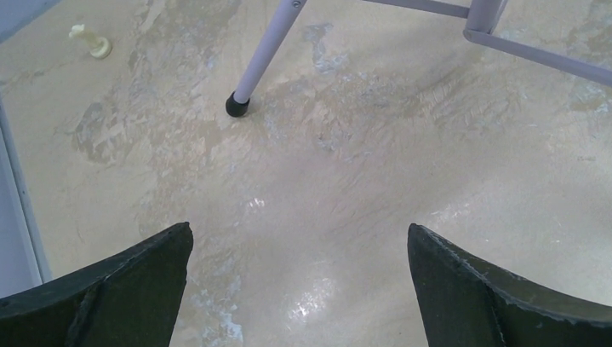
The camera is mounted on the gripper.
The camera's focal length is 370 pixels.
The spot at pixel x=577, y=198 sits 10 inches from the camera.
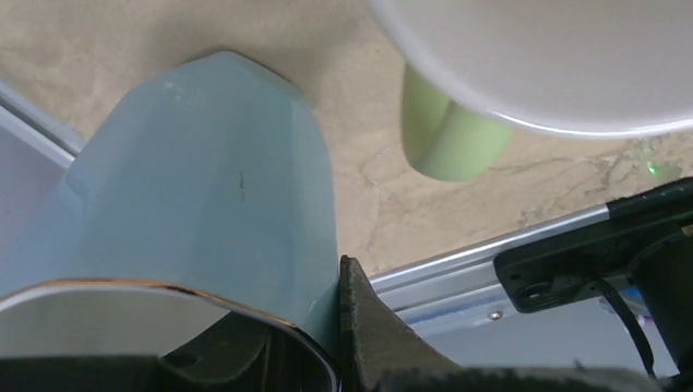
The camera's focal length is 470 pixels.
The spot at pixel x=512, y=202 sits 9 inches from the camera.
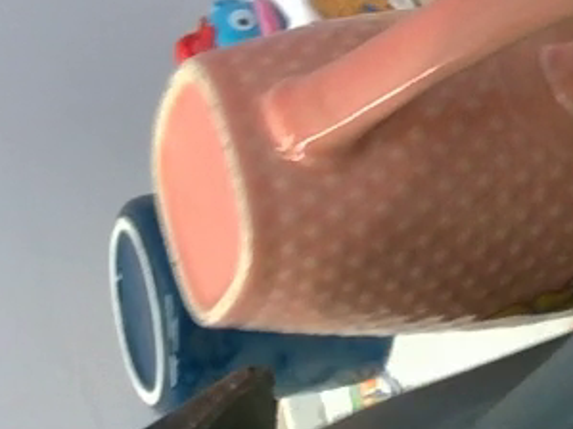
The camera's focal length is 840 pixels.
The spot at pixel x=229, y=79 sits 6 inches from the camera.
